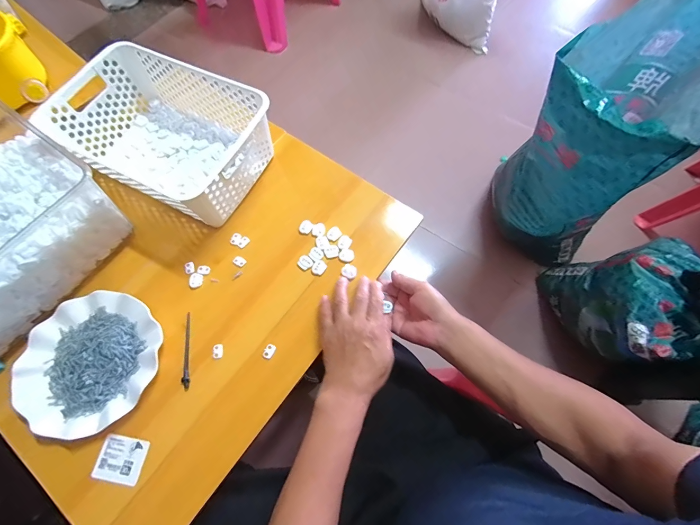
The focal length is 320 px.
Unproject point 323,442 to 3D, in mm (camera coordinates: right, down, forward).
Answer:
(-30, 200, 361)

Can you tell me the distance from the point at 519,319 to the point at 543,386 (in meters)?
0.735

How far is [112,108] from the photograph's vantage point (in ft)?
1.837

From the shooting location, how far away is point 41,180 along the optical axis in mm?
459

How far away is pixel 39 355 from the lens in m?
0.440

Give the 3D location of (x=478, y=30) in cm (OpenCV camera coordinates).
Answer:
(53.4, -96.1, 134.3)

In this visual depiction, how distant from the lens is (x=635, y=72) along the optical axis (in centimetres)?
69.8

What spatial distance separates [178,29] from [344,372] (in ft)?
5.815

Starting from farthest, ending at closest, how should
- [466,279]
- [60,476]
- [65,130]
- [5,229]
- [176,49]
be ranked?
[176,49], [466,279], [65,130], [5,229], [60,476]

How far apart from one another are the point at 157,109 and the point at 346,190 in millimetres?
400

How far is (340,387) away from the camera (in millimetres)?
384

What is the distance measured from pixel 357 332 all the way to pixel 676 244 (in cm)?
79.6

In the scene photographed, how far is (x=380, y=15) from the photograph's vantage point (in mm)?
1379

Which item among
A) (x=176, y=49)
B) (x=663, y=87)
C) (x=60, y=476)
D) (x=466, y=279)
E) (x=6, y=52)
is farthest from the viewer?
(x=176, y=49)

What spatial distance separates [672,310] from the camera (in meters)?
0.656

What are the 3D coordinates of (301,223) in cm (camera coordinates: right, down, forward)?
(-7.9, -6.4, 52.4)

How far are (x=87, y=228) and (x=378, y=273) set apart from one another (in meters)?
0.411

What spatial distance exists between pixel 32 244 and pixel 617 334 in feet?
3.450

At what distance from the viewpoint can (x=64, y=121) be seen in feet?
1.661

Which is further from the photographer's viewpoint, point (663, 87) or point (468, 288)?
point (468, 288)

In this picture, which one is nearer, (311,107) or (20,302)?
(20,302)

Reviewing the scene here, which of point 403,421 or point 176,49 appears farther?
point 176,49

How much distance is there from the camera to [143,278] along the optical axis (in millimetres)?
493
